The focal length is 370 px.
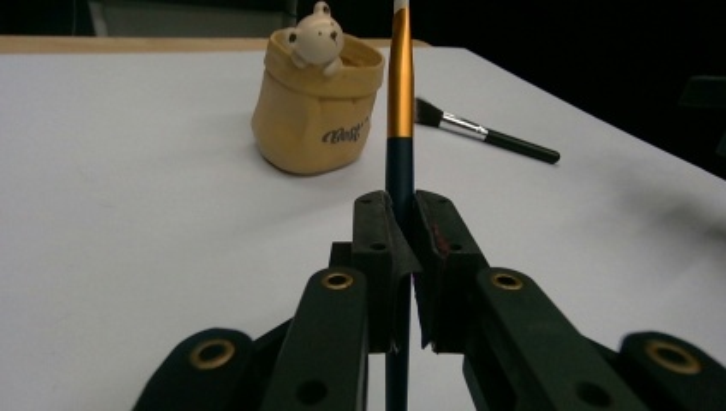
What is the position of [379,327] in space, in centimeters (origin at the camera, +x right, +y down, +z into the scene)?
(0.3, 2.6, 7.8)

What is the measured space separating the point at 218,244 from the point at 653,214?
35.6cm

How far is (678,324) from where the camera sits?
0.738 feet

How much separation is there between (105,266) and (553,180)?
0.335 metres

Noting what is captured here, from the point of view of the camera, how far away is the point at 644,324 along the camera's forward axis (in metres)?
0.219

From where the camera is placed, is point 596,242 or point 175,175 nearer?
point 175,175

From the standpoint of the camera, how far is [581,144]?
413mm

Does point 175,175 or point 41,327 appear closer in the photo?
point 41,327

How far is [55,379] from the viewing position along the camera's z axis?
132 millimetres

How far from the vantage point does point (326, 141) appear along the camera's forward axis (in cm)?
24.3

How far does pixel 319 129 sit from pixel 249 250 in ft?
0.287

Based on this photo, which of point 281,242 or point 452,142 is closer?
point 281,242

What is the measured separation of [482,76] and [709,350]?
1.374 feet

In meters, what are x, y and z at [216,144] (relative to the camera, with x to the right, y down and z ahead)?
(-0.105, -0.044, 0.265)

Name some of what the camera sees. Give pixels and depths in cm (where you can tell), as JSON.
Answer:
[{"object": "tan sack-shaped pot", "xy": [315, 107], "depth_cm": 22.5}, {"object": "black makeup brush", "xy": [483, 131], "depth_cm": 35.4}, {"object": "thin brush", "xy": [399, 95]}]

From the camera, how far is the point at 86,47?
0.374m

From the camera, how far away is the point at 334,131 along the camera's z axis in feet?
0.791

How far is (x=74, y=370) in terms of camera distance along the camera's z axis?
0.445 ft
